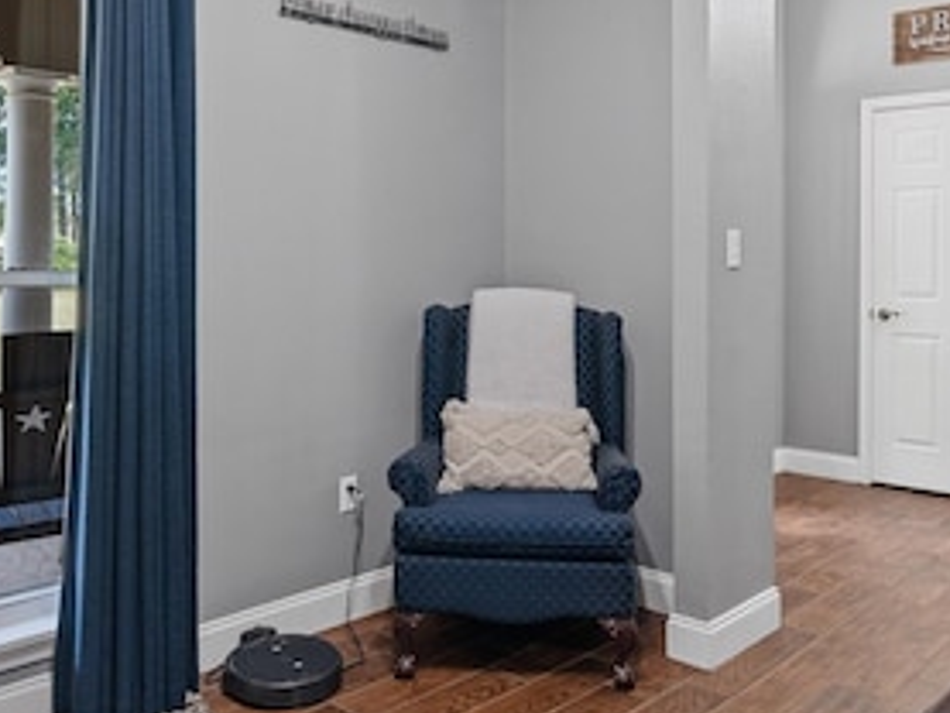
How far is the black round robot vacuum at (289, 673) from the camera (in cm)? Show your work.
Endpoints: (220, 670), (345, 669)
Physical size ≈ 34.4 cm
Apparent size = √((345 − 220)² + (670 − 669)²) = 125 px
Focal length ≈ 1000 px
Depth = focal length × physical size / apparent size = 1000 × 34.4 / 125 = 275.2 cm
